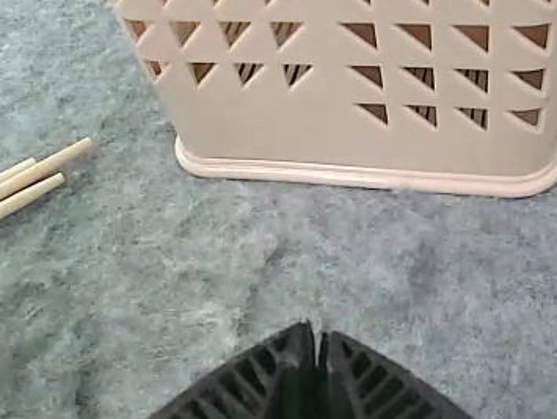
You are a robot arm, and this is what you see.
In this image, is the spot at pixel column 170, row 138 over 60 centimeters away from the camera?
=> no
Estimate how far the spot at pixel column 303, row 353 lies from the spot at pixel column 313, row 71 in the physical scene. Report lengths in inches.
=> about 4.2 inches
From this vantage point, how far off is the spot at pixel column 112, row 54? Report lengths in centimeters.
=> about 32.1 centimeters
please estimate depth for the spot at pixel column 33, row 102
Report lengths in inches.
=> about 12.2 inches
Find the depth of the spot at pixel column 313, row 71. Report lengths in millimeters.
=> about 212 millimeters
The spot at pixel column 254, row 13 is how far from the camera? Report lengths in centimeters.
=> about 20.1 centimeters
